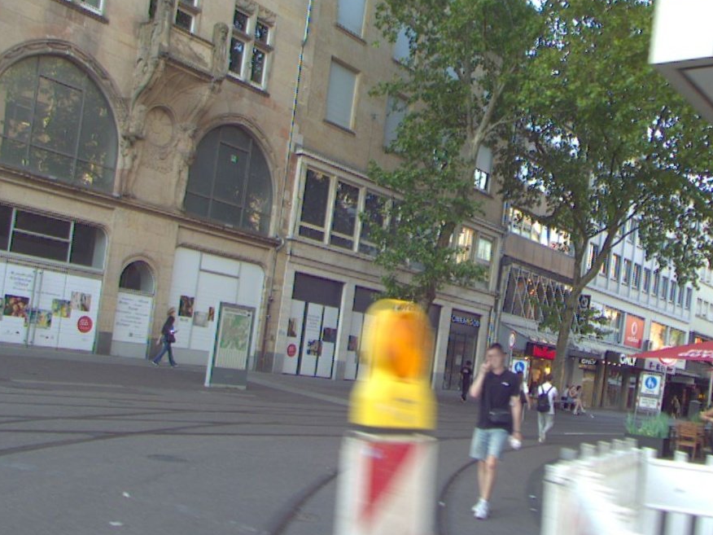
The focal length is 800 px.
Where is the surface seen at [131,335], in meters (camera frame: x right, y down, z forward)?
(-7.68, 2.28, 27.88)

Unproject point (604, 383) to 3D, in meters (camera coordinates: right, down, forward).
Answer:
(17.77, 7.98, 56.14)

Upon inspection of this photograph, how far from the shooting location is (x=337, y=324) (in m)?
35.4

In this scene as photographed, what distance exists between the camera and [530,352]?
4747 cm

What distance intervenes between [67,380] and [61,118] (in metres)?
9.25

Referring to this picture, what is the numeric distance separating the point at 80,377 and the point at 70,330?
475cm

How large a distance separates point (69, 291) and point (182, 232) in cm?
464

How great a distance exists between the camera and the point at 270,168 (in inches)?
1270

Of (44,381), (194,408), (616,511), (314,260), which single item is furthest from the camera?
(314,260)

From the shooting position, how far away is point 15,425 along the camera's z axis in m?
11.7

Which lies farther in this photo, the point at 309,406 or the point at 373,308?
the point at 373,308

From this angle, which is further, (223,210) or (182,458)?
(223,210)

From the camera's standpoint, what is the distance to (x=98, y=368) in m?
24.5

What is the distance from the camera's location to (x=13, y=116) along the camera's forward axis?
24994mm

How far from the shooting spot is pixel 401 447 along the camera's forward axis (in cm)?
1532

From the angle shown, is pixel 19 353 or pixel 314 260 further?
pixel 314 260

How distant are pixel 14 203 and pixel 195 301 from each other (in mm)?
7279

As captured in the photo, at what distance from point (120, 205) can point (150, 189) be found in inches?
56.4

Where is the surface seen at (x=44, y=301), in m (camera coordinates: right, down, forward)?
(-9.71, 1.07, 25.62)

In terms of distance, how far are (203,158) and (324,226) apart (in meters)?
6.37

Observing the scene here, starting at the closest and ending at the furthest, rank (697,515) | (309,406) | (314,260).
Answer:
1. (697,515)
2. (309,406)
3. (314,260)

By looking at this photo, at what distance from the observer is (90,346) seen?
2676 centimetres

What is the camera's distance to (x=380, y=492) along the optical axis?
9566mm
